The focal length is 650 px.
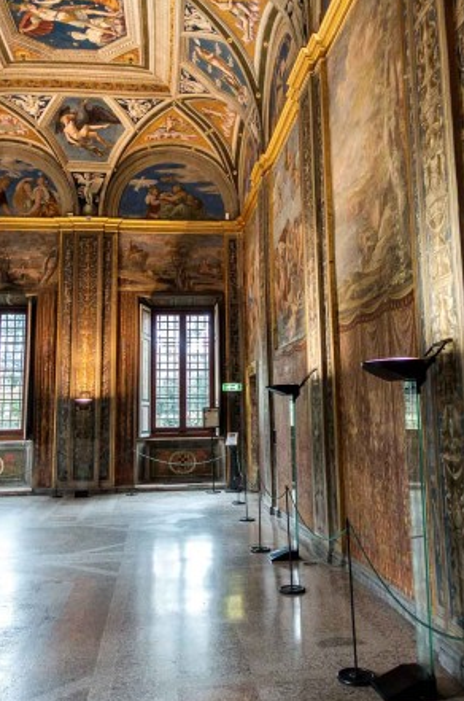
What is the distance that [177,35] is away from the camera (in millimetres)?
12811

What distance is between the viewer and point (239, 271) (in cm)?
1765

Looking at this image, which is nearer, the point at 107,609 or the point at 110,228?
the point at 107,609

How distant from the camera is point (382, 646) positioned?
5.72 metres

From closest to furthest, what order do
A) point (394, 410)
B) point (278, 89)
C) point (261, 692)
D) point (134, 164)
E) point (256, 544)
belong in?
point (261, 692)
point (394, 410)
point (256, 544)
point (278, 89)
point (134, 164)

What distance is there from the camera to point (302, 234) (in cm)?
1017

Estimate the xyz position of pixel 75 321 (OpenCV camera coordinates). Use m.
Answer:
(-4.08, -0.76, 16.93)

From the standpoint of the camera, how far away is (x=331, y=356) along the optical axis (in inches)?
342

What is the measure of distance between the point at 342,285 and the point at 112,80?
31.4 feet

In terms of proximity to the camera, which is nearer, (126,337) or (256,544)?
(256,544)

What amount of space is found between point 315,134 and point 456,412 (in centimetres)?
542

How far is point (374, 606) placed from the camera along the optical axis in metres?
6.87

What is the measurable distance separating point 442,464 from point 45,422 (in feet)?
44.4

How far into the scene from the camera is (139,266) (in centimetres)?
1754

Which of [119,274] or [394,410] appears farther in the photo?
[119,274]

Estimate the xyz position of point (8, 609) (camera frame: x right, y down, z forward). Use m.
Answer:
(-2.32, 2.67, 6.96)

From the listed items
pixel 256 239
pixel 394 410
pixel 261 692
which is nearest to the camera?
pixel 261 692

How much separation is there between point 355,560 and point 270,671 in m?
3.18

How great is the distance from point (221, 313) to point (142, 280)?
2.34m

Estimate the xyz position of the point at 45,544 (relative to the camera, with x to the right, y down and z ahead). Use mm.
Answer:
(-2899, 2992, 10342)

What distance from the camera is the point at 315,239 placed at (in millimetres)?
9103

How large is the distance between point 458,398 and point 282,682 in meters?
2.49

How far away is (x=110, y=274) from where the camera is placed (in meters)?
17.2
